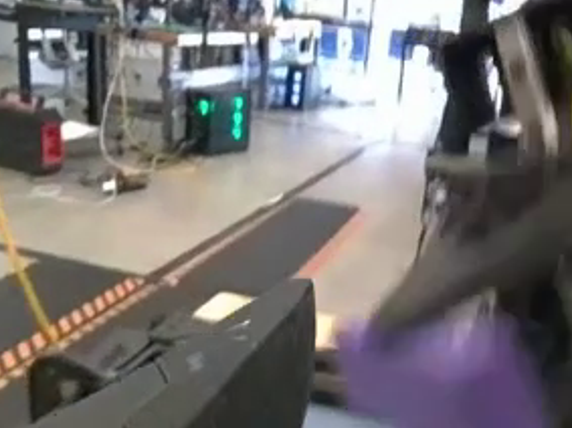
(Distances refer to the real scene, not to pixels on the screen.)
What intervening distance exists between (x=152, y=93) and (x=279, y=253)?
7.074 ft

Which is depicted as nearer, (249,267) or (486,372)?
(486,372)

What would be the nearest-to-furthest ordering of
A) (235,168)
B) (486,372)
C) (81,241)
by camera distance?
1. (486,372)
2. (81,241)
3. (235,168)

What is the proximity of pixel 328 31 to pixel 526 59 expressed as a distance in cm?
564.8

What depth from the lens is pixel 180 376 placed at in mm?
76

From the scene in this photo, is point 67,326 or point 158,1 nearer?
point 67,326

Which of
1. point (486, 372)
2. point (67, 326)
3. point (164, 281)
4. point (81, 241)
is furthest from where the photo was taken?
point (81, 241)

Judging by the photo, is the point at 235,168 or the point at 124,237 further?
the point at 235,168

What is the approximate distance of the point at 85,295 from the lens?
106.67 inches

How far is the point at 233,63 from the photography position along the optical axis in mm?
5543

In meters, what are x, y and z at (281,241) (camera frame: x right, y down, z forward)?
(-0.005, 0.137, 3.373)

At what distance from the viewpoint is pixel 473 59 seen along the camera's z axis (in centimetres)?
20.8

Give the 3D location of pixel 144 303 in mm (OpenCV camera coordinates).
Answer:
(-524, 345, 2679)

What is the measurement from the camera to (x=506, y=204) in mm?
185

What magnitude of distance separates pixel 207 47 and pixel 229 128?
72.2cm

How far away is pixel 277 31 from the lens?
18.528 ft

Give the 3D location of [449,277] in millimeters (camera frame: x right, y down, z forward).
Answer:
(41, 16, 161)

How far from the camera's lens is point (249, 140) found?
525.2 centimetres

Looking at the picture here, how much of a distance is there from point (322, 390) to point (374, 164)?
4.396 meters

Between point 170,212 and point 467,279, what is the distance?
140.22 inches

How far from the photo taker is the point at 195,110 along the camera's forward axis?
4.794 metres

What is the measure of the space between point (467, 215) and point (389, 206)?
3.825 m

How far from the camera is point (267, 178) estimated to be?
4.377 metres
